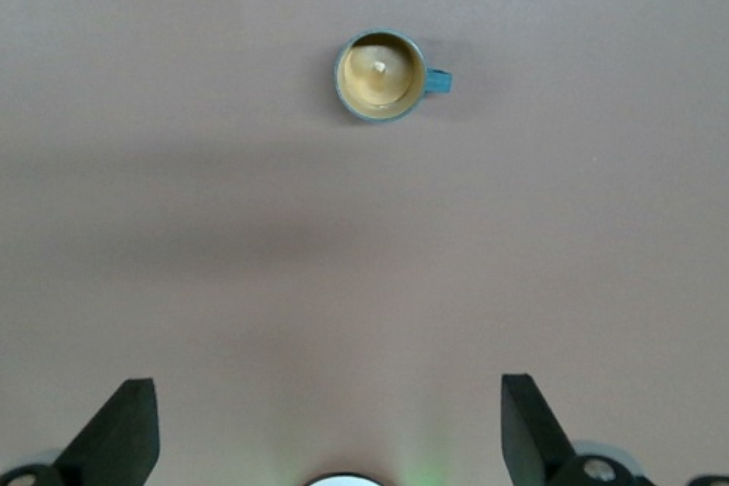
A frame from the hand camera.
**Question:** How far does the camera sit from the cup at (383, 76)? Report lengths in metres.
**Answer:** Approx. 0.614 m.

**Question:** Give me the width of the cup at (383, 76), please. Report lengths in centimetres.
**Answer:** Approx. 9.3 cm.

